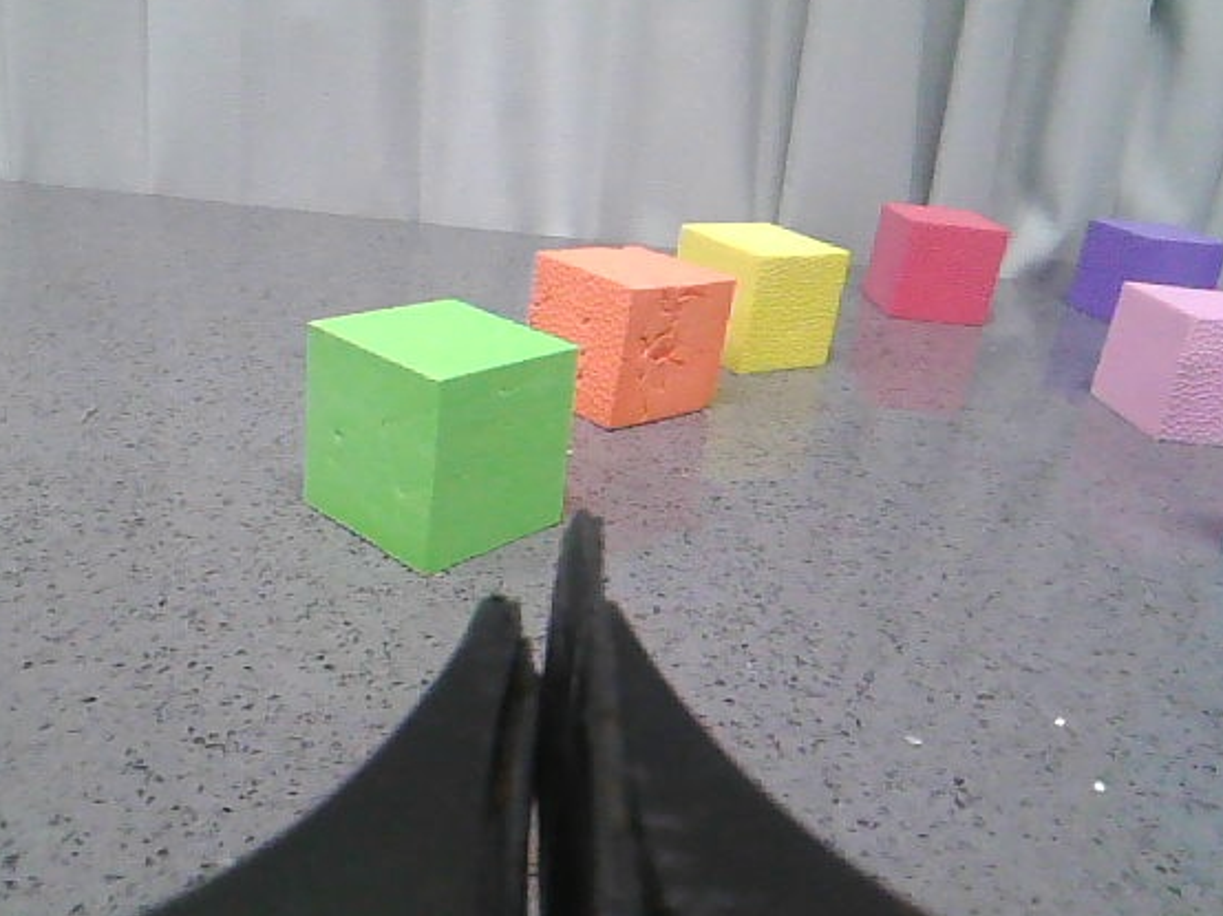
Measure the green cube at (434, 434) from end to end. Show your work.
True size ≈ 8.2 cm
Opposite edges: (305, 431), (567, 439)
Size in pixels = √((567 − 305)² + (439 − 431)²) = 262 px
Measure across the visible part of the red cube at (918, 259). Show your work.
True size ≈ 7.5 cm
Opposite edges: (874, 249), (996, 279)
Size in pixels = √((996 − 874)² + (279 − 249)²) = 126 px
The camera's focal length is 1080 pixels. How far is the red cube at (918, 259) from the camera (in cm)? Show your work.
Distance from the camera = focal length × true size ÷ size in pixels = 1080 × 7.5 ÷ 126 = 64.3 cm
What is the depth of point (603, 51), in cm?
73.4
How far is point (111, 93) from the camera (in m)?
0.728
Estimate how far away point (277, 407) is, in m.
0.426
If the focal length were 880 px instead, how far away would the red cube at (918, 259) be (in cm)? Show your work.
Distance from the camera = focal length × true size ÷ size in pixels = 880 × 7.5 ÷ 126 = 52.4 cm
